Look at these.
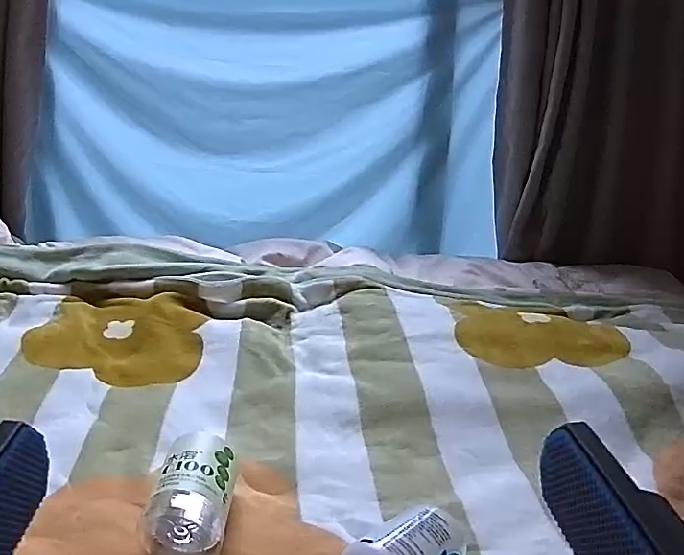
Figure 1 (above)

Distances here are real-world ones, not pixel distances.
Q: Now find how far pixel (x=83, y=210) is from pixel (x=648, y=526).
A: That's roughly 138.5 centimetres.
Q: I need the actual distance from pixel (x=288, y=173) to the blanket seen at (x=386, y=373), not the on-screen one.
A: 73.9 centimetres or so.
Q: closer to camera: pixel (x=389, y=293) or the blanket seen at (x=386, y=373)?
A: The blanket seen at (x=386, y=373) is closer.
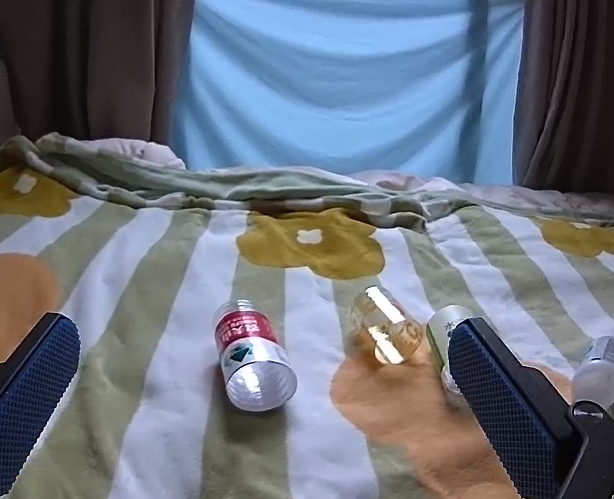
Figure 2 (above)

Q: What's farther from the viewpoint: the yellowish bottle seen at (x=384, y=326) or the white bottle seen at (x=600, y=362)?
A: I'd go with the yellowish bottle.
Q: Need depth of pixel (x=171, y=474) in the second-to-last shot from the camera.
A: About 42.5 centimetres from the camera.
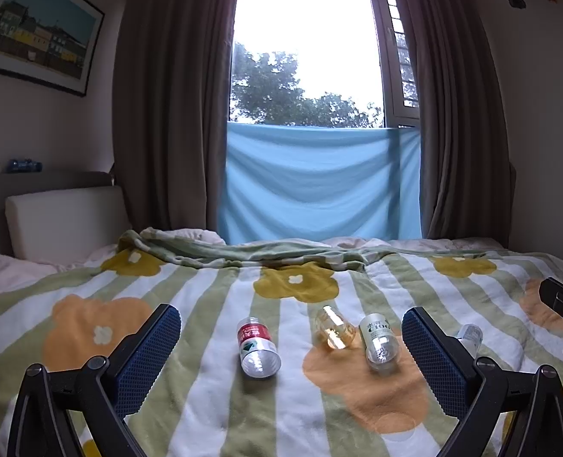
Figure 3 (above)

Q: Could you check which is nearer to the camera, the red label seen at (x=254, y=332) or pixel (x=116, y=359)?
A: Pixel (x=116, y=359).
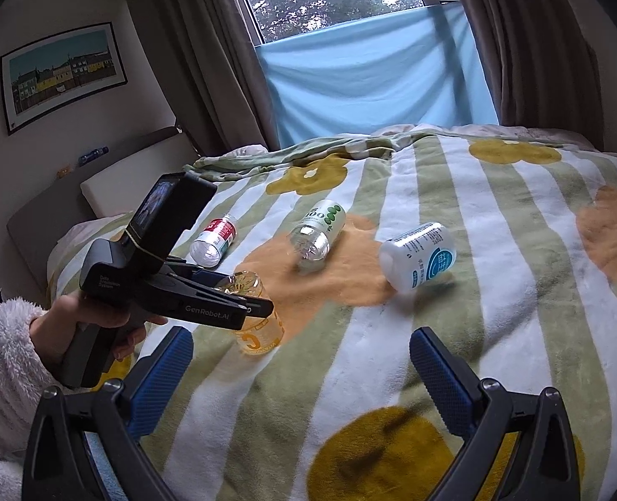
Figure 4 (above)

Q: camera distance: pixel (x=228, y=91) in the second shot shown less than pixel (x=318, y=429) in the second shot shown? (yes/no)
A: No
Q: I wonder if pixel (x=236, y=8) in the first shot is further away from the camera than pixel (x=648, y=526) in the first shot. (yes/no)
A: Yes
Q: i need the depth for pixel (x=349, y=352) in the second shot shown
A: 49.7 centimetres from the camera.
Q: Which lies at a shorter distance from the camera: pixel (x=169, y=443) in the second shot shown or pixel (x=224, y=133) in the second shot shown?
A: Looks like pixel (x=169, y=443) in the second shot shown.
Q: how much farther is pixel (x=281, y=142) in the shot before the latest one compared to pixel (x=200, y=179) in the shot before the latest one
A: Around 17.5 centimetres deeper.
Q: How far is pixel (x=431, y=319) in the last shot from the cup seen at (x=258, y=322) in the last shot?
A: approx 17.6 centimetres
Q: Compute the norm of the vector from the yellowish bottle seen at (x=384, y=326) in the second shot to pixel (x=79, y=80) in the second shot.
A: Estimated: 98.6 centimetres.
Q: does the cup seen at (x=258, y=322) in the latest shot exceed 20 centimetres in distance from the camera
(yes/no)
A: Yes
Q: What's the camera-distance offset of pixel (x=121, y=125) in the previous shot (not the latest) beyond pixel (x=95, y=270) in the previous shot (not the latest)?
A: Roughly 43.5 centimetres.
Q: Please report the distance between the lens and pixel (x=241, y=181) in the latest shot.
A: The camera is 87.7 centimetres from pixel (x=241, y=181) in the latest shot.
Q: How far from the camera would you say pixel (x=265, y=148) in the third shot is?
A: Somewhere near 130.0 centimetres.
